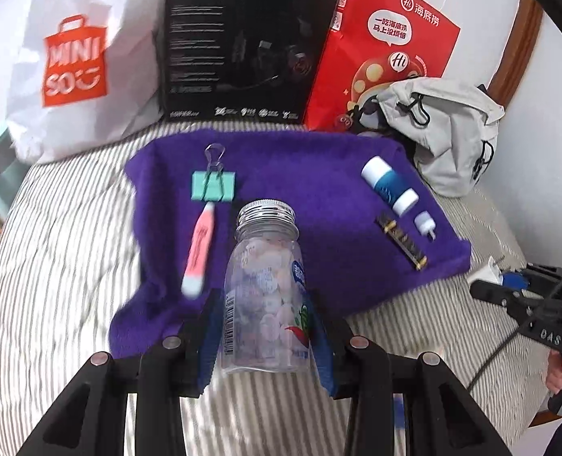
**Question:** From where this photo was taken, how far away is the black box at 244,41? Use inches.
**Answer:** 9.6 in

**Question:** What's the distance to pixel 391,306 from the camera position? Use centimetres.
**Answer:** 22.0 cm

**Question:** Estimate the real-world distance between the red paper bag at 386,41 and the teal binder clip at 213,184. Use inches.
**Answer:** 12.0 in

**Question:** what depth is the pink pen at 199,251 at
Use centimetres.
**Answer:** 19.5 cm

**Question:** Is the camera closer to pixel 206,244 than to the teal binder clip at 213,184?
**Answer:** yes

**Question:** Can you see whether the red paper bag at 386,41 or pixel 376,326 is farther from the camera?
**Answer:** the red paper bag at 386,41

